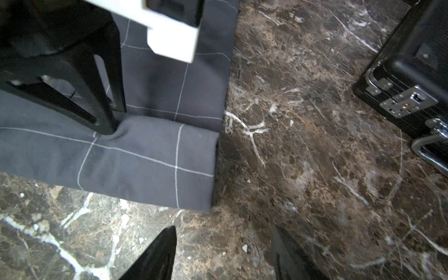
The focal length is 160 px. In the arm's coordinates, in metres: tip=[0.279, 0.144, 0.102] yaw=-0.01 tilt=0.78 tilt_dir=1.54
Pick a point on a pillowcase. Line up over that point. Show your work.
Pillowcase: at (145, 165)
Going straight down, the gripper lands at: (220, 216)
Offset right in the image: about -0.078 m
Offset up in the image: about 0.048 m
Image right, in the arm's axes = (cos(yaw), sin(yaw)) = (cos(-0.01), sin(-0.01)) = (1.000, -0.010)
Image up, in the arm's axes = (-sin(yaw), cos(yaw)) = (0.010, 1.000)
Move = offset right * image right + offset up * image up = -0.078 * (1.000, -0.010) + 0.048 * (0.010, 1.000) = (-0.078, 0.049) m
Target = tip + move = (0.279, 0.144) + (-0.078, 0.049) = (0.201, 0.193) m
Length of the move = sqrt((-0.078)^2 + 0.049^2) = 0.092 m
Lined up before moving (within 0.02 m)? 0.092 >= 0.02, so no
